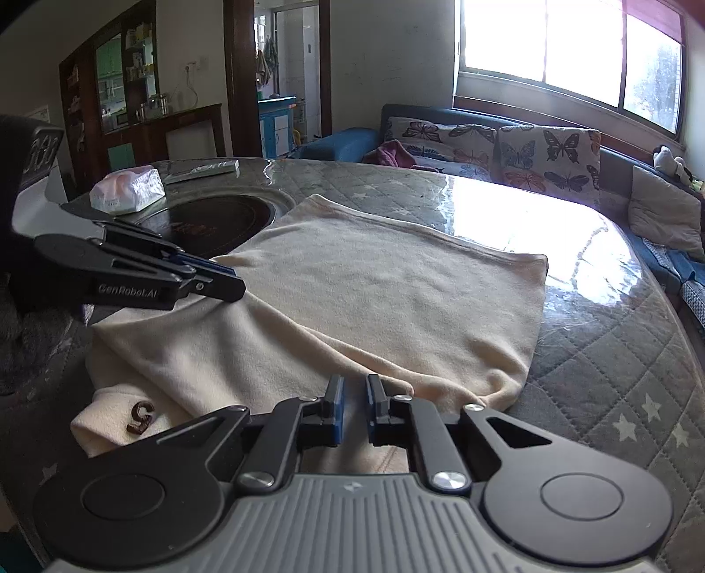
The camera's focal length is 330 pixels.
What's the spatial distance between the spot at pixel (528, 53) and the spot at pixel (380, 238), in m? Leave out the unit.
2.714
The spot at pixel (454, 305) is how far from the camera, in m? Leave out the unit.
0.241
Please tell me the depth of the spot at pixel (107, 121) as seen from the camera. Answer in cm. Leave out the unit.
301.5
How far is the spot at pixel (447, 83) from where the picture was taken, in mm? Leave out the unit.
1575
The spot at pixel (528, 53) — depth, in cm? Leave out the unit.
171.0
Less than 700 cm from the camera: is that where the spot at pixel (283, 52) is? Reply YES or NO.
YES.
